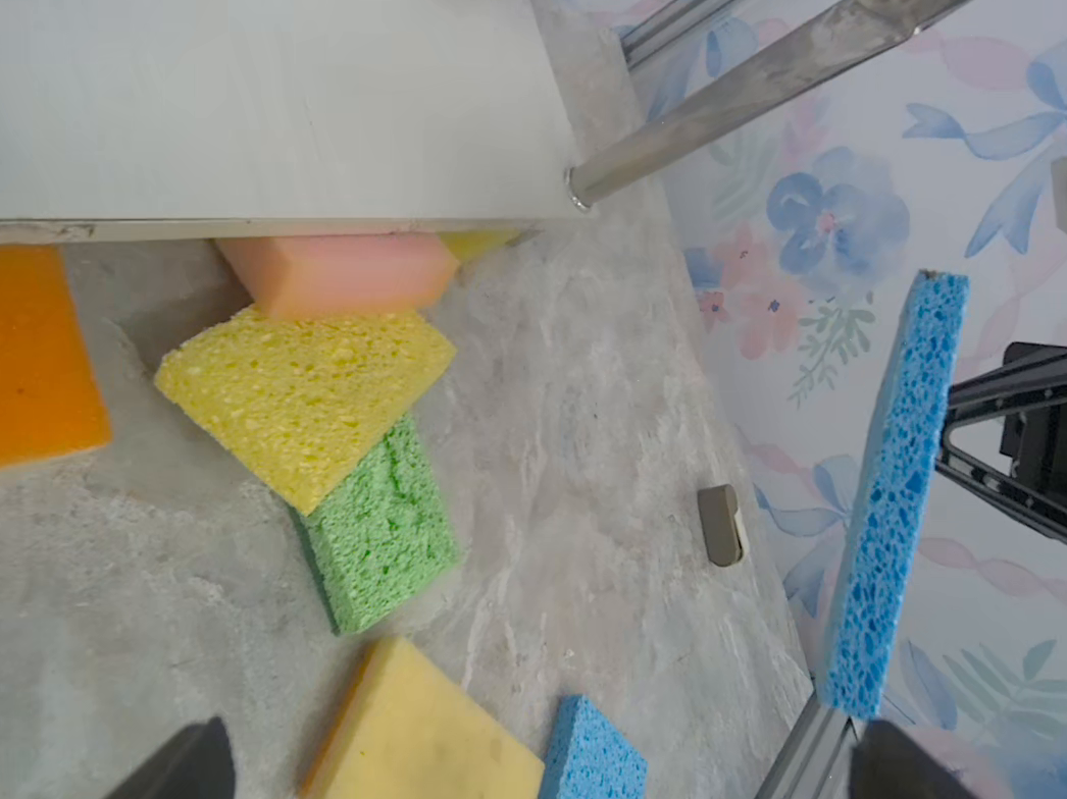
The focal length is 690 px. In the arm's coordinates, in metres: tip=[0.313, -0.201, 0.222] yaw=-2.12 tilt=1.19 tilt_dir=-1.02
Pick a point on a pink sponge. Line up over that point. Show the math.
Pink sponge: at (306, 275)
Going straight down, the gripper lands at: (22, 775)
Error right in the image ~ 0.034 m
Error up in the image ~ 0.171 m
Image right, in the arm's axes = (cos(yaw), sin(yaw)) = (cos(-2.12), sin(-2.12)) = (-0.522, -0.853)
Image up, in the arm's axes = (-sin(yaw), cos(yaw)) = (0.853, -0.522)
Move = error right * image right + error up * image up = 0.034 * (-0.522, -0.853) + 0.171 * (0.853, -0.522) = (0.128, -0.118) m
Target = tip + move = (0.313, -0.201) + (0.128, -0.118) = (0.441, -0.319) m
Distance to move = sqrt(0.128**2 + (-0.118)**2) = 0.174 m
Lined up to begin with (within 0.02 m)? 0.174 >= 0.02, so no
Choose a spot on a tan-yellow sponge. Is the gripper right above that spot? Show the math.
Tan-yellow sponge: at (300, 389)
Going straight down, the gripper lands at: (22, 775)
Error right in the image ~ 0.047 m
Error up in the image ~ 0.130 m
Image right, in the arm's axes = (cos(yaw), sin(yaw)) = (cos(-2.12), sin(-2.12)) = (-0.522, -0.853)
Image up, in the arm's axes = (-sin(yaw), cos(yaw)) = (0.853, -0.522)
Move = error right * image right + error up * image up = 0.047 * (-0.522, -0.853) + 0.130 * (0.853, -0.522) = (0.086, -0.108) m
Target = tip + move = (0.313, -0.201) + (0.086, -0.108) = (0.399, -0.309) m
Distance to move = sqrt(0.086**2 + (-0.108)**2) = 0.138 m
Lined up (within 0.02 m)? 0.138 >= 0.02, so no
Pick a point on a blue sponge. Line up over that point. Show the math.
Blue sponge: at (905, 432)
Going straight down, the gripper lands at: (22, 775)
Error right in the image ~ 0.121 m
Error up in the image ~ 0.076 m
Image right, in the arm's axes = (cos(yaw), sin(yaw)) = (cos(-2.12), sin(-2.12)) = (-0.522, -0.853)
Image up, in the arm's axes = (-sin(yaw), cos(yaw)) = (0.853, -0.522)
Move = error right * image right + error up * image up = 0.121 * (-0.522, -0.853) + 0.076 * (0.853, -0.522) = (0.002, -0.143) m
Target = tip + move = (0.313, -0.201) + (0.002, -0.143) = (0.315, -0.344) m
Distance to move = sqrt(0.002**2 + (-0.143)**2) = 0.143 m
Lined up to begin with (within 0.02 m)? 0.143 >= 0.02, so no
